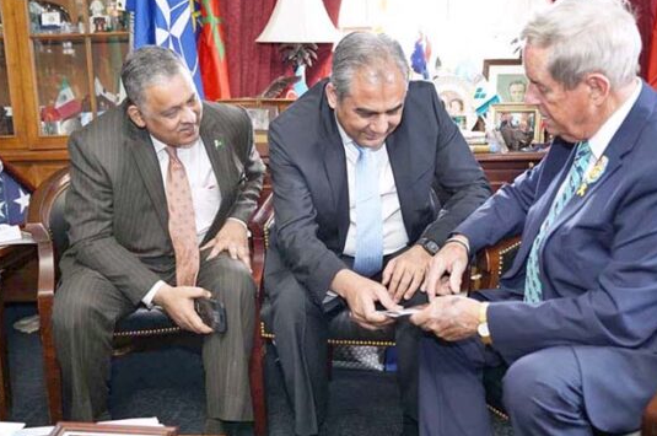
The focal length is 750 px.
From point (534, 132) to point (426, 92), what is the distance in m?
0.87

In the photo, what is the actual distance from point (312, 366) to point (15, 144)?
1.96 metres

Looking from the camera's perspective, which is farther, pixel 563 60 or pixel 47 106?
pixel 47 106

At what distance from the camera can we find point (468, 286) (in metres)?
2.09

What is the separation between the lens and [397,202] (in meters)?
2.19

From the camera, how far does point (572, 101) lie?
5.14ft

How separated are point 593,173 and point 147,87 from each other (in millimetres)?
1232

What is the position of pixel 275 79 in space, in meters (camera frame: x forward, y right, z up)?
(3.22, -0.22, 0.59)

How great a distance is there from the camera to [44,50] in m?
3.28

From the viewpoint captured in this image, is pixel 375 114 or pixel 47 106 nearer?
pixel 375 114

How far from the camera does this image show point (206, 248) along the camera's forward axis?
2327 mm

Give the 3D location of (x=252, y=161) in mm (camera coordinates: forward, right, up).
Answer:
(2547, -256, 190)

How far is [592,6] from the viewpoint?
5.05 feet

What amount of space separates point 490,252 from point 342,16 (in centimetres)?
187

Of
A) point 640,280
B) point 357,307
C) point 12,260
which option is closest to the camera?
point 640,280

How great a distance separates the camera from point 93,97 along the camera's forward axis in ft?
11.0

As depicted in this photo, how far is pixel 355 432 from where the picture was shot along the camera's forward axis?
7.52ft

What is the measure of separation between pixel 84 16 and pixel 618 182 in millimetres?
2534

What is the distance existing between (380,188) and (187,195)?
1.95 ft

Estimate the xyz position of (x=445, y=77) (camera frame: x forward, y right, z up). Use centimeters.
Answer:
(309, 48, 58)

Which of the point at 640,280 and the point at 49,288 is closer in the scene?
the point at 640,280

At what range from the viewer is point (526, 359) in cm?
152

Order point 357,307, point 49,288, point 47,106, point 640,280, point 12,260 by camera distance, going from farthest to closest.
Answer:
point 47,106, point 12,260, point 49,288, point 357,307, point 640,280
